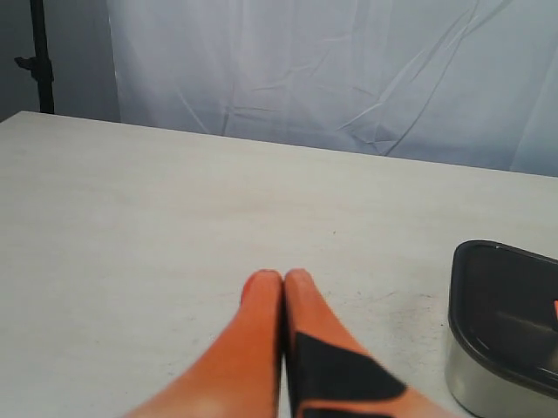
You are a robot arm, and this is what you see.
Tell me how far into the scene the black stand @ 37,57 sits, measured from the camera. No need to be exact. 678mm
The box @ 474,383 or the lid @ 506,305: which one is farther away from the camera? The lid
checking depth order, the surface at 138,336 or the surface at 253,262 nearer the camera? The surface at 138,336
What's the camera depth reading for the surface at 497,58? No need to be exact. 660mm
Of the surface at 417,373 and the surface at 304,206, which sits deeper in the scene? The surface at 304,206
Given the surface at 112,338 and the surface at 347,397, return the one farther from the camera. The surface at 112,338
